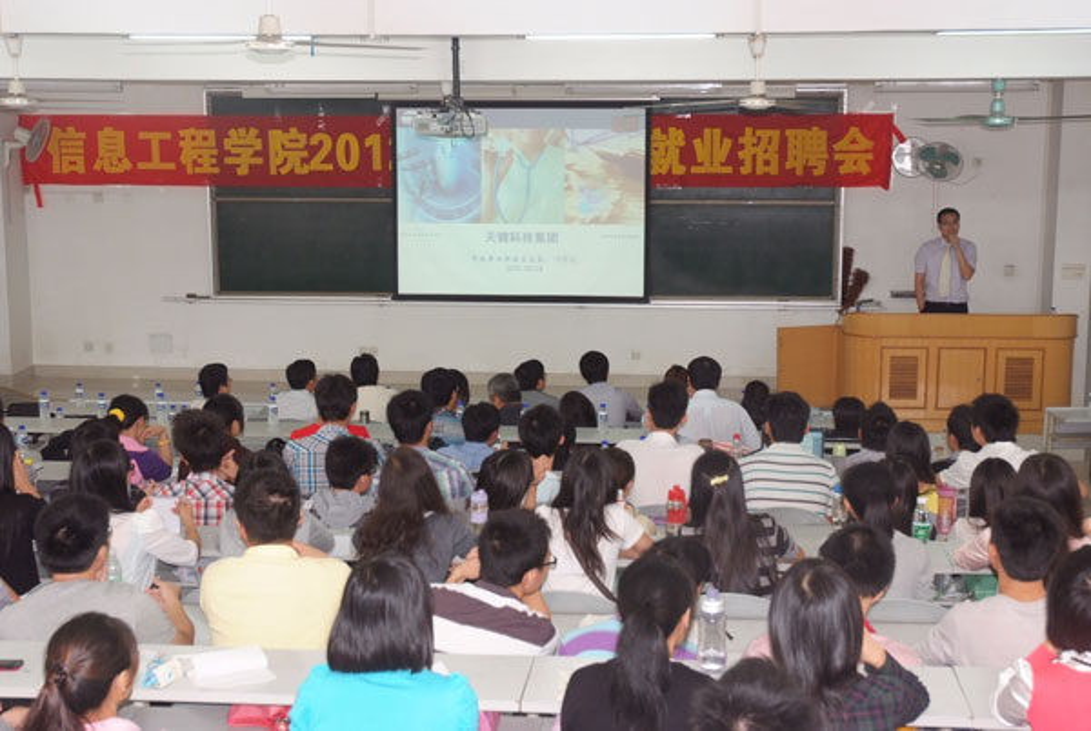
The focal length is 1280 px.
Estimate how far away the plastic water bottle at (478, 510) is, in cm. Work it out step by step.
Endpoints: (478, 489), (478, 532)
Real size: about 15.8 cm
Size in pixels = 532 - 489 = 43 px
Distance from the camera = focal length * real size / size in pixels = 1280 * 15.8 / 43 = 470.3 cm
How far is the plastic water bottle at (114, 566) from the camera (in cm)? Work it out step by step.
Endpoints: (112, 551), (116, 581)
Real size: about 10.0 cm
Size in pixels = sqrt((116 - 112)^2 + (581 - 551)^2) = 30 px
Distance from the camera = focal length * real size / size in pixels = 1280 * 10.0 / 30 = 426.7 cm
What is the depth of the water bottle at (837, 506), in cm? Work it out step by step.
Endpoints: (835, 483), (841, 524)
Real size: about 16.9 cm
Size in pixels = sqrt((841 - 835)^2 + (524 - 483)^2) = 41 px
Distance from the camera = focal length * real size / size in pixels = 1280 * 16.9 / 41 = 527.6 cm
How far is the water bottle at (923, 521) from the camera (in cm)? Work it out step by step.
Endpoints: (923, 494), (923, 542)
Real size: about 17.7 cm
Size in pixels = 542 - 494 = 48 px
Distance from the camera = focal length * real size / size in pixels = 1280 * 17.7 / 48 = 472.0 cm
